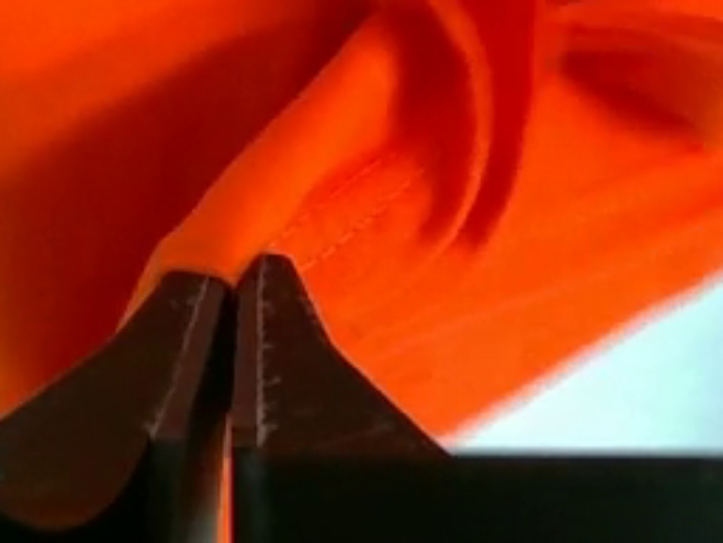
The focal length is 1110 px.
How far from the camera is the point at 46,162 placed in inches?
7.07

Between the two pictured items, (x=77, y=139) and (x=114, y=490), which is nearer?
(x=114, y=490)

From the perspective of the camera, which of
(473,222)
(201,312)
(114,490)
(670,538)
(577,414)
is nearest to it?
(670,538)

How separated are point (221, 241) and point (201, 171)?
0.040m

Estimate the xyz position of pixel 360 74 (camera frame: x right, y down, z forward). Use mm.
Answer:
(0, -36, 198)

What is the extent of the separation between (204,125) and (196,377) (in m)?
0.104

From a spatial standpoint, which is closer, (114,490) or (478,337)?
(114,490)

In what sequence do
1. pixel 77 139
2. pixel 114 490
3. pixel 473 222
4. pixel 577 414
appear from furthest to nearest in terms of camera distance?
pixel 577 414 → pixel 473 222 → pixel 77 139 → pixel 114 490

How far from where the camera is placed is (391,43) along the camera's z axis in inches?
8.01

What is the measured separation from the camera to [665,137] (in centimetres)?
26.7

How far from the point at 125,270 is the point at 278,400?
114mm

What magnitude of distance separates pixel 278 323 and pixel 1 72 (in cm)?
8.1

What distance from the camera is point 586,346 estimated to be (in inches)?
12.65

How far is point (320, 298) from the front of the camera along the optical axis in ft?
0.708

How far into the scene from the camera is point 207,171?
0.202m

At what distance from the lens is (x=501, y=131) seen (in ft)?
0.737

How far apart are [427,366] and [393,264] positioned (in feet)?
0.138

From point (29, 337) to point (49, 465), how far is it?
0.123 m

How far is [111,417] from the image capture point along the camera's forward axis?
88 mm

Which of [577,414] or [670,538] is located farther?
[577,414]

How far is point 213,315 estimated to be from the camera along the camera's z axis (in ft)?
0.382

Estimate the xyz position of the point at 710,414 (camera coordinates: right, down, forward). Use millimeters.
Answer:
(130, 52, 433)

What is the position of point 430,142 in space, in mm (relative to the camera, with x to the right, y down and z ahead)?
(13, -25, 218)
